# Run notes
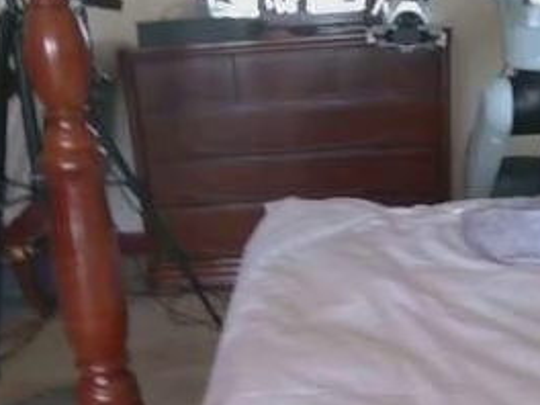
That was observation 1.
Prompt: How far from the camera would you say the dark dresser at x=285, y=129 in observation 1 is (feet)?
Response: 9.8 ft.

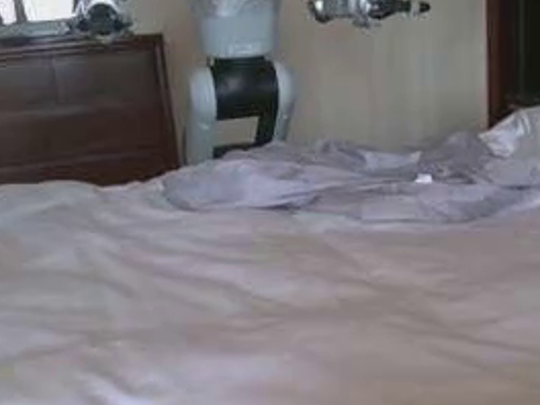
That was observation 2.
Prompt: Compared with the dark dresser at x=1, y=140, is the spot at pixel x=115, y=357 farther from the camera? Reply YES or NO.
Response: NO.

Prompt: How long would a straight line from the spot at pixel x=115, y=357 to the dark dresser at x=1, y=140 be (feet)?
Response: 8.0 ft.

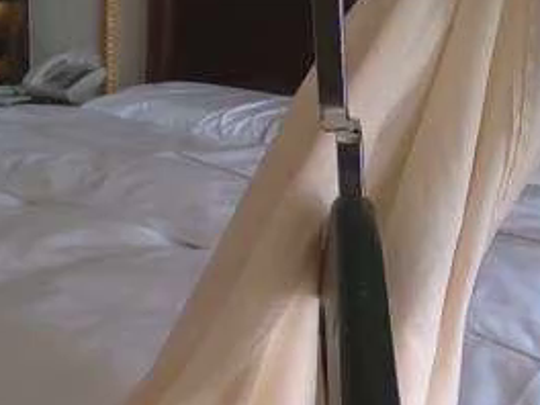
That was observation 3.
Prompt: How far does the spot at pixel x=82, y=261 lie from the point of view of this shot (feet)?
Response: 2.9 ft.

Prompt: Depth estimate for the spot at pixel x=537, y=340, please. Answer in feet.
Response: 2.3 ft.

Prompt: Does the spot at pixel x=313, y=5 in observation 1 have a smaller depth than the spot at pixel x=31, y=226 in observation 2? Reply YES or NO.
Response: NO.

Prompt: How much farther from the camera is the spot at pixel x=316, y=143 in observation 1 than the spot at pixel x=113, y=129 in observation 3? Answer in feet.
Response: 4.7 ft.

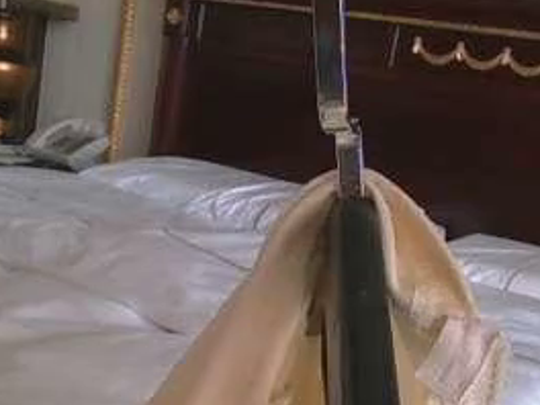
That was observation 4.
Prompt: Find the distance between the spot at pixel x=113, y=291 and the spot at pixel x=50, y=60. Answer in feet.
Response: 6.3 ft.

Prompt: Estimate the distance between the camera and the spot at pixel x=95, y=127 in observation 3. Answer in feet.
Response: 5.0 ft.

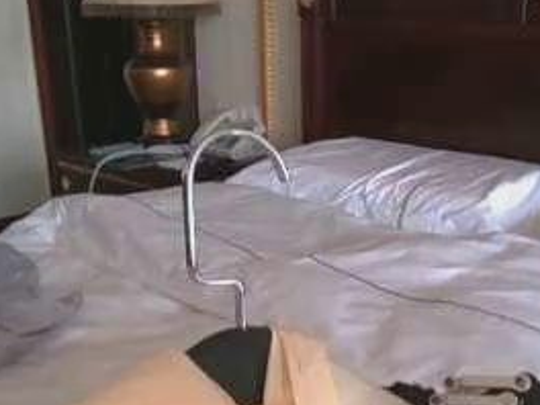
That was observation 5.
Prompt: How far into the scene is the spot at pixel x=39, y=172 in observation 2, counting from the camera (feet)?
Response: 10.0 ft.

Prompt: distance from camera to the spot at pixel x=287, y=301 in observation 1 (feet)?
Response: 3.5 ft.

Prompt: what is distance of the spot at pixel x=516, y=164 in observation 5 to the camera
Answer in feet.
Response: 6.3 ft.

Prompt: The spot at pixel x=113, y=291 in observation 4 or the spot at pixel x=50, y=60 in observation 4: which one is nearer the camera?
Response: The spot at pixel x=113, y=291 in observation 4.

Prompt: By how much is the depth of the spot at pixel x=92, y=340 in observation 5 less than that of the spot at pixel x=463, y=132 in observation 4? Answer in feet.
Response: 2.2 ft.

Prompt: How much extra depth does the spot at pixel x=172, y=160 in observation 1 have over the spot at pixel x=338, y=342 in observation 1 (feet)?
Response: 6.9 ft.

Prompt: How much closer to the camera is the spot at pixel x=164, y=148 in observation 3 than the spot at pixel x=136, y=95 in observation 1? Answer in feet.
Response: 5.1 ft.

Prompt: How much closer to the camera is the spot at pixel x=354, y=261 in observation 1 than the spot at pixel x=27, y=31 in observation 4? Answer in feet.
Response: 4.7 ft.

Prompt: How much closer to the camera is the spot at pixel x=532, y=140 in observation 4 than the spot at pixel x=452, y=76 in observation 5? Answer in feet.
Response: 1.1 ft.

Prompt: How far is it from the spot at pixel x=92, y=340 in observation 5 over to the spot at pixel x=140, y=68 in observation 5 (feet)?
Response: 5.4 ft.

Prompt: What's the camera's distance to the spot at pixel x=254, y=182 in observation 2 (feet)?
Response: 4.2 ft.

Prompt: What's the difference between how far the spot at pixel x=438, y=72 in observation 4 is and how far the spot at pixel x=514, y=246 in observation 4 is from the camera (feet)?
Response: 1.0 ft.

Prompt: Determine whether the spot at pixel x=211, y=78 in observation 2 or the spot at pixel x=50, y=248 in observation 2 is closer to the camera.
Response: The spot at pixel x=50, y=248 in observation 2.

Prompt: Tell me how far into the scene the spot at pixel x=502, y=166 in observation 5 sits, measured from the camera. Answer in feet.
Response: 6.2 ft.

